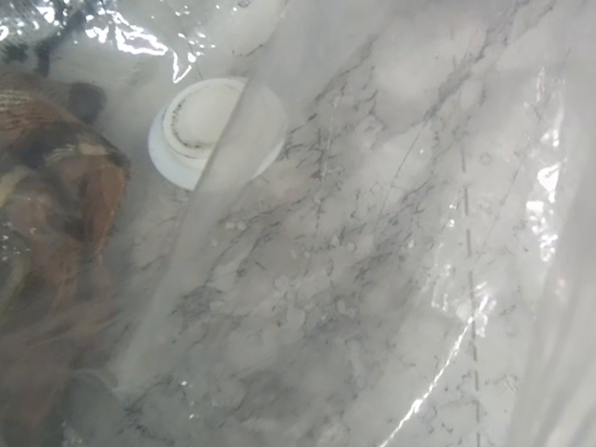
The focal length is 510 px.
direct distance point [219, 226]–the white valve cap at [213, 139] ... 41 mm
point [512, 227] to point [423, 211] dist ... 40 mm
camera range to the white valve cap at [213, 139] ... 252 mm
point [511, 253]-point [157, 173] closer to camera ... point [511, 253]
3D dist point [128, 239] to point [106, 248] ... 10 mm
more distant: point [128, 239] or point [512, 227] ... point [128, 239]
